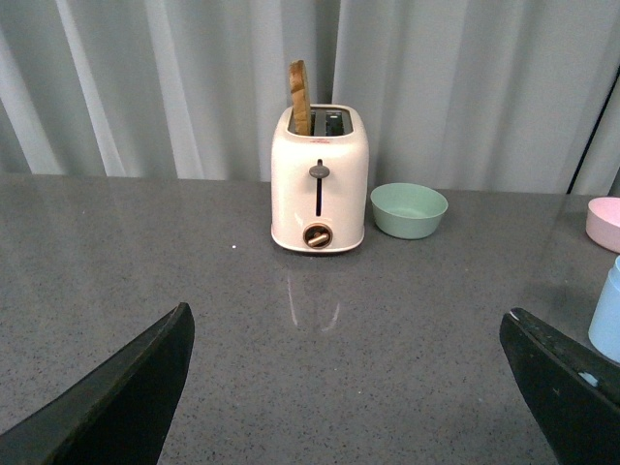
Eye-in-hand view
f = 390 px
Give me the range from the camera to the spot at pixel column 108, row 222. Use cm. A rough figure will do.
Close to 64 centimeters.
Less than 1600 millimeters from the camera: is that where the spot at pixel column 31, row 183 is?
Yes.
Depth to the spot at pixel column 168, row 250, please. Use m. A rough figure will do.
Looks like 0.57 meters.
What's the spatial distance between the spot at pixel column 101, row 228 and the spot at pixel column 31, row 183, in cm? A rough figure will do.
About 28 centimeters.
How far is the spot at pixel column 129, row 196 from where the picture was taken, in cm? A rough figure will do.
It's roughly 72 centimeters from the lens.
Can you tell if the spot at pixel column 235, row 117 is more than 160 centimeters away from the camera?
No.
